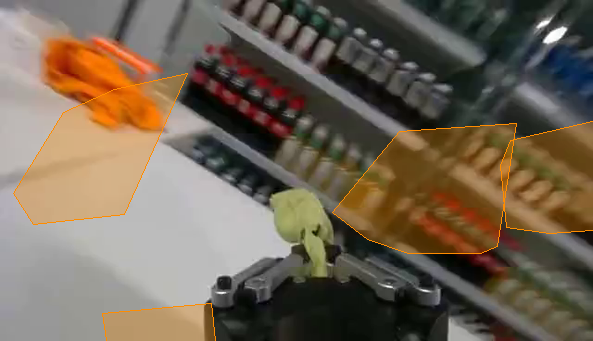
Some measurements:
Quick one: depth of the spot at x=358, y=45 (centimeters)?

107.1 cm

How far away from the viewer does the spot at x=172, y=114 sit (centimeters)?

81.3 cm

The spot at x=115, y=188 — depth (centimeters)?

42.7 cm

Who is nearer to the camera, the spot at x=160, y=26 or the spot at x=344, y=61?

the spot at x=344, y=61

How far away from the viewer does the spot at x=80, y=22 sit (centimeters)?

170.2 cm

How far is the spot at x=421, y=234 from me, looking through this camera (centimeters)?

117.8 cm

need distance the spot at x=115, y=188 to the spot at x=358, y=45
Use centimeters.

92.6 cm

